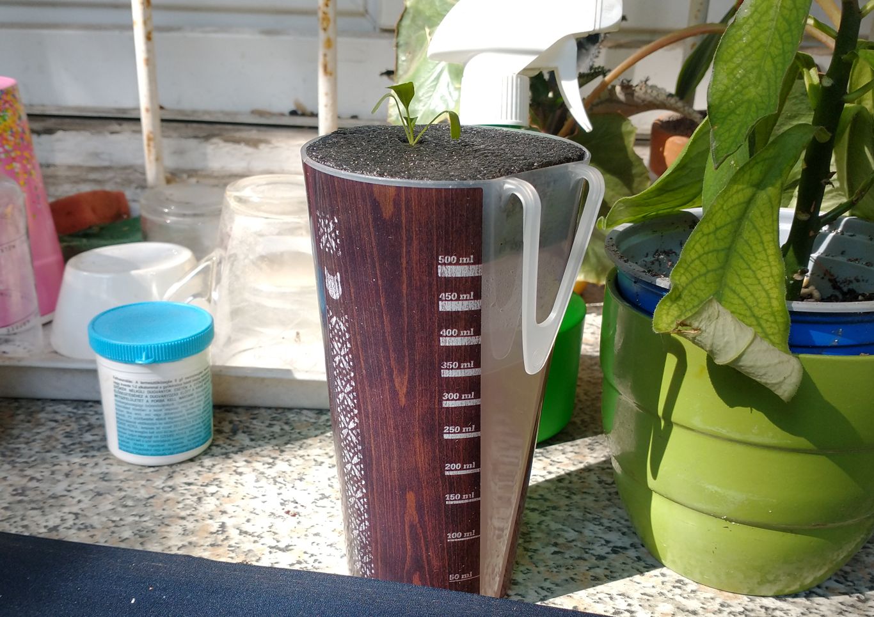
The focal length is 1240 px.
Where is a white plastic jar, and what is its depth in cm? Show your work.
Position in the image: (155, 380)
Endpoints: (146, 303), (164, 464)
Size in pixels = √((164 - 146)² + (464 - 303)²) = 162 px
True size ≈ 7.9 cm
Distance from the camera = focal length × true size / size in pixels = 1240 × 7.9 / 162 = 60.5 cm
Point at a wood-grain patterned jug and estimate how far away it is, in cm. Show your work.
Position in the image: (442, 355)
Endpoints: (421, 582), (460, 149)
Size in pixels = √((460 - 421)² + (582 - 149)²) = 435 px
True size ≈ 17.2 cm
Distance from the camera = focal length × true size / size in pixels = 1240 × 17.2 / 435 = 49.0 cm
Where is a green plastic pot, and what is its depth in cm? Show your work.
Position in the image: (564, 372)
Endpoints: (546, 438), (578, 295)
Size in pixels = √((578 - 546)² + (438 - 295)²) = 147 px
True size ≈ 7.5 cm
Distance from the camera = focal length × true size / size in pixels = 1240 × 7.5 / 147 = 63.3 cm
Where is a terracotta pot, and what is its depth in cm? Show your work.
Position in the image: (668, 140)
Endpoints: (652, 171), (682, 116)
Size in pixels = √((682 - 652)² + (171 - 116)²) = 63 px
True size ≈ 3.9 cm
Distance from the camera = focal length × true size / size in pixels = 1240 × 3.9 / 63 = 76.8 cm
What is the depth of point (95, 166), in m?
0.86
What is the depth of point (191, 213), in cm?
76.2
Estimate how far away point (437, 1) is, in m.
0.67
